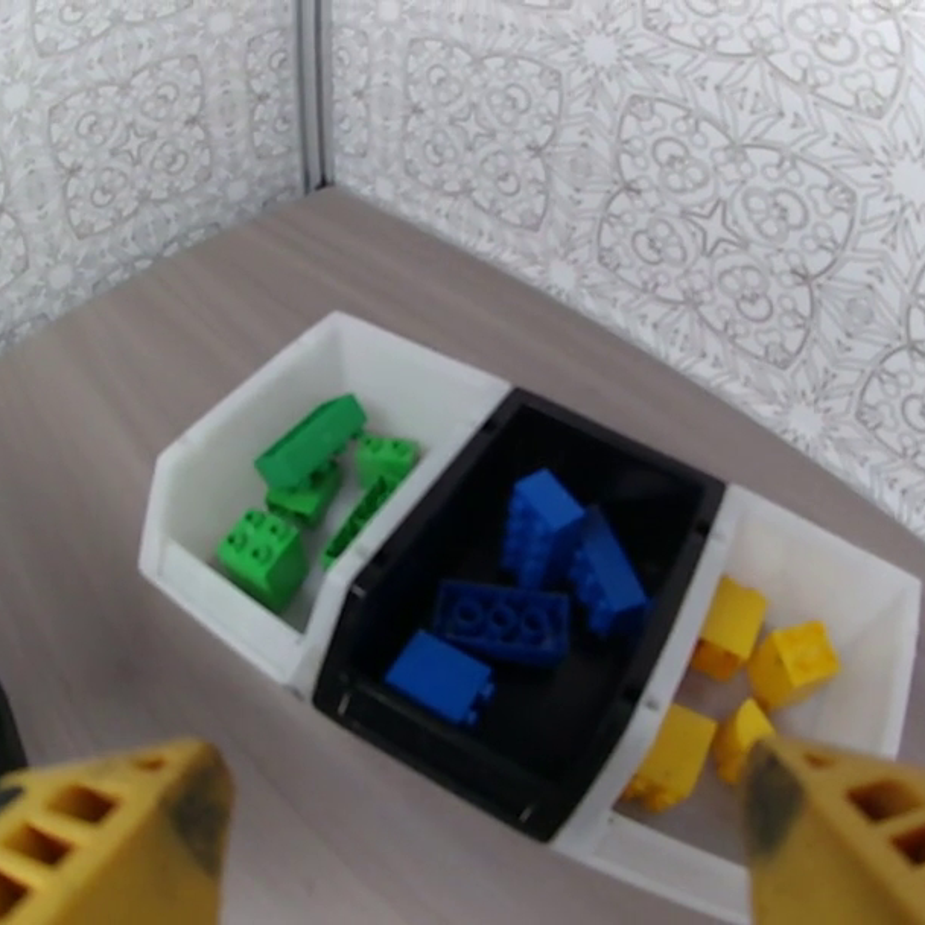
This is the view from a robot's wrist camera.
Should a gripper that must stay clear of the blue lego at column 431, row 673 avoid moving right from the yellow lego at column 673, row 766, as seen by the camera?
Options: yes | no
=> no
To keep the square green lego at column 262, row 557 in the shot while discarding one half, left or right, which half goes?
Options: right | left
=> right
Suppose a robot must pull the square green lego at column 262, row 557, not push it, so it ends up further off-centre in the image. Which side of the square green lego at column 262, row 557 should the gripper hold, right or left?
Options: right | left
=> left
If a robot asked for the item further right, in the camera's view, chose wrongly, which did it take, the yellow lego at column 673, row 766 or the blue lego at column 431, row 673?
Options: the blue lego | the yellow lego
=> the blue lego
